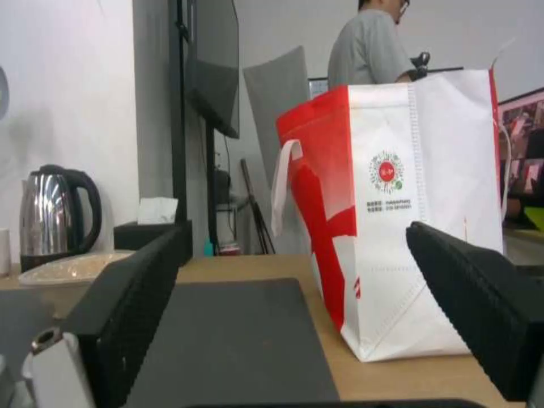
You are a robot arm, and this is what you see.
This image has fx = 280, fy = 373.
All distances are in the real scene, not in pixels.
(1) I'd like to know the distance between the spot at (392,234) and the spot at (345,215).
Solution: Approximately 6.6 centimeters
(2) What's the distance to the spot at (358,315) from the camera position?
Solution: Approximately 38.0 centimeters
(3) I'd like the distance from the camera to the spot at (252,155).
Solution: Approximately 303.6 centimeters
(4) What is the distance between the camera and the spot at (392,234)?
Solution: Approximately 37.1 centimeters
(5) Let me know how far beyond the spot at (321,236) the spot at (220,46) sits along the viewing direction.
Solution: Approximately 80.3 centimeters
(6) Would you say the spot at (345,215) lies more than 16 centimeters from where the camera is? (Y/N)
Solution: Y
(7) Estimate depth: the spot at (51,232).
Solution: Approximately 76.9 centimeters
